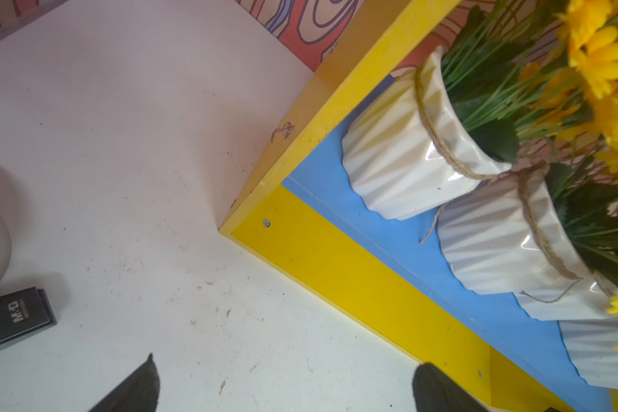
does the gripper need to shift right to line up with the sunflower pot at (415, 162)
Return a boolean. true
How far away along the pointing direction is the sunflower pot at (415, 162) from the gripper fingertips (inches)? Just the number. 3.9
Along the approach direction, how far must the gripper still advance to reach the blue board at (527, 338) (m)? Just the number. 0.132
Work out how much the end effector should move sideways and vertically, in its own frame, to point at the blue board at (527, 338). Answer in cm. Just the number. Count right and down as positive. 25.5, 13.1
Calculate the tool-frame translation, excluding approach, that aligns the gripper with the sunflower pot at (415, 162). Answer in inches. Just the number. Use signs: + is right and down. 3.2, -2.0
